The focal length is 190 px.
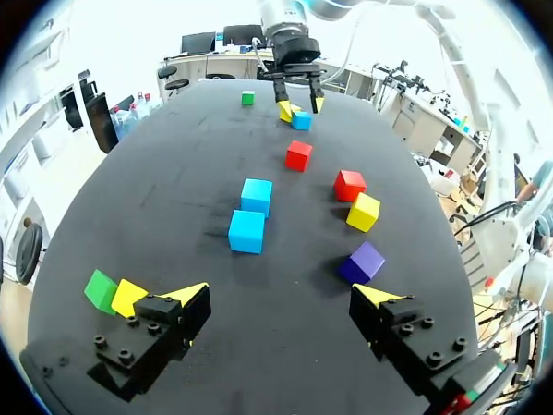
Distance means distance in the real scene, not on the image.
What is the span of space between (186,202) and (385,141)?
1.482 feet

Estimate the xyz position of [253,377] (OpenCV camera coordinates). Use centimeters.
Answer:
(-2.0, 13.8, 11.2)

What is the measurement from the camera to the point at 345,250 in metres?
0.20

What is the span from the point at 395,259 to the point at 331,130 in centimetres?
30.2

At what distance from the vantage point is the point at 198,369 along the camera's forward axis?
0.362 feet

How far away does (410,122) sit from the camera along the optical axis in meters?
1.47

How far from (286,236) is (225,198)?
0.291ft

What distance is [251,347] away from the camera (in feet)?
0.43

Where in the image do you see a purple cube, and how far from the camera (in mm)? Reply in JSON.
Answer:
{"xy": [363, 262], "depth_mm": 162}

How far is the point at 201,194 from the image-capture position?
234mm

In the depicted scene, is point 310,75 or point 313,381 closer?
point 313,381

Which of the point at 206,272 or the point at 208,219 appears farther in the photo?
the point at 208,219

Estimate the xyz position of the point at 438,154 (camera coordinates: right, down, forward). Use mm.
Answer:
(1844, -628, 1579)

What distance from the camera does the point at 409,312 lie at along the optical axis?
0.06 metres

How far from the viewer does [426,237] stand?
0.749 ft

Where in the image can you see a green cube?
(101, 289)

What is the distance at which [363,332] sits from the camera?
0.07 meters

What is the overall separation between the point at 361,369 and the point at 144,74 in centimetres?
300.2

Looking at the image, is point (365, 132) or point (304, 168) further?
point (365, 132)
